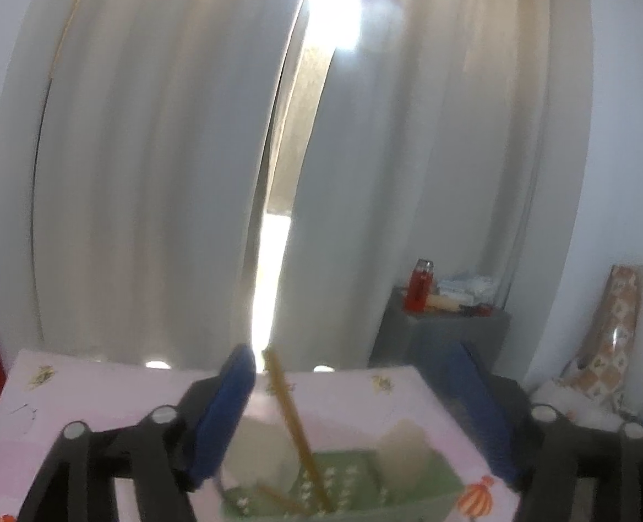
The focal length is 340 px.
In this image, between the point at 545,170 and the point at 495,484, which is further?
the point at 545,170

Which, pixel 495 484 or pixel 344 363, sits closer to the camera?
pixel 495 484

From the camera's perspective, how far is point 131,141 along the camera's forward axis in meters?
0.91

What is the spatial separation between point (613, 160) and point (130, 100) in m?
2.00

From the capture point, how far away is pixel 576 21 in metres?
0.99

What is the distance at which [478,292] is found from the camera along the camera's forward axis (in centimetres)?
136.4

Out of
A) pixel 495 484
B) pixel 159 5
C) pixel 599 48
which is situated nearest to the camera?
pixel 495 484

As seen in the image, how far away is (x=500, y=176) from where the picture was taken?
1375 mm

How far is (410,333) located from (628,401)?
132.9 cm

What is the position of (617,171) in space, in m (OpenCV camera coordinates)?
(1.423, -0.445, 1.122)

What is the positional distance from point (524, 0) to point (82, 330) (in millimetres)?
2522

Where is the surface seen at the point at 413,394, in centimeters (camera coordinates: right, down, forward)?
(16.2, 24.2, 56.1)

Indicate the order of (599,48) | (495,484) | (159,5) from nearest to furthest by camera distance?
(495,484) → (159,5) → (599,48)

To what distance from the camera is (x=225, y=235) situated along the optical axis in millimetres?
1038

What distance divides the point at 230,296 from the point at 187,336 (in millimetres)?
237

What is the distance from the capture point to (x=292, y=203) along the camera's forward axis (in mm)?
1130

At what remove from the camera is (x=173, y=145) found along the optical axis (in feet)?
3.15

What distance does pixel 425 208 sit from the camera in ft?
4.22

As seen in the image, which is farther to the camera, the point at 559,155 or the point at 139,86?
the point at 559,155

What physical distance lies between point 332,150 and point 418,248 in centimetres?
53.1

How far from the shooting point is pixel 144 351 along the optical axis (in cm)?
112.7

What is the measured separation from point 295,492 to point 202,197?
94.1 cm

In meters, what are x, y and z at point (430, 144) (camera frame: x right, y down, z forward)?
(0.387, -0.424, 1.122)
